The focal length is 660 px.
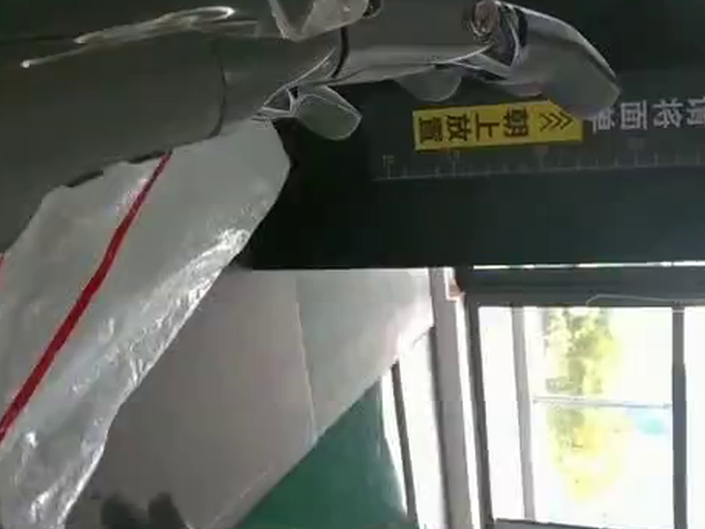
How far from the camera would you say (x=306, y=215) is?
37.4 cm

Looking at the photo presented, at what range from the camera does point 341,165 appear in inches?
14.19

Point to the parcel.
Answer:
(114, 290)

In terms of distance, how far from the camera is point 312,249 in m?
0.377

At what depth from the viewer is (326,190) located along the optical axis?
0.366 meters

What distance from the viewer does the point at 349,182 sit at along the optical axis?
1.182 ft
